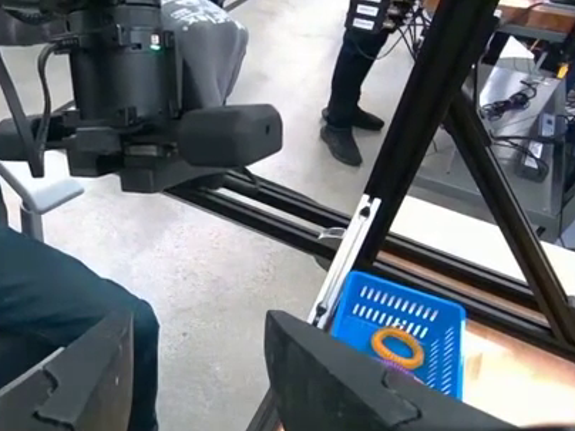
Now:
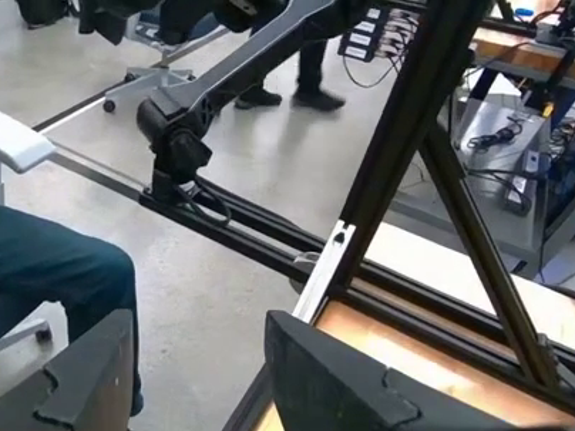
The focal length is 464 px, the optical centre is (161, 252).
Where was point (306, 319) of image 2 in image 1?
[331, 298]
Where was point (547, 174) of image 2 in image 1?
[564, 136]
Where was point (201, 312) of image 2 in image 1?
[219, 294]
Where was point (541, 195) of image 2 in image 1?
[558, 159]
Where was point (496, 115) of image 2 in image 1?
[508, 80]
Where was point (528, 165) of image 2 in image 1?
[544, 129]
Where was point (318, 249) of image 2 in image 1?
[342, 224]
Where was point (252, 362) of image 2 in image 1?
hidden
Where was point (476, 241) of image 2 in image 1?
[504, 207]
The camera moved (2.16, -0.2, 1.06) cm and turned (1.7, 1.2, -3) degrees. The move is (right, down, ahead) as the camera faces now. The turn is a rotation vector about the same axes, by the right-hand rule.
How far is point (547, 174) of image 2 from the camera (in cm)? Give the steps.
Same point in image 1: (564, 136)
Lens distortion: too large to triangulate
Depth by eye ≈ 191.4 cm
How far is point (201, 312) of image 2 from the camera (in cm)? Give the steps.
Same point in image 1: (219, 294)
Lens distortion: small
With the camera's turn undone = (219, 294) rotated by (-1.7, -1.2, 3) degrees = (207, 311)
Disparity in x = 207 - 201 = 6 px, too small to triangulate
Depth by eye ≈ 159.5 cm
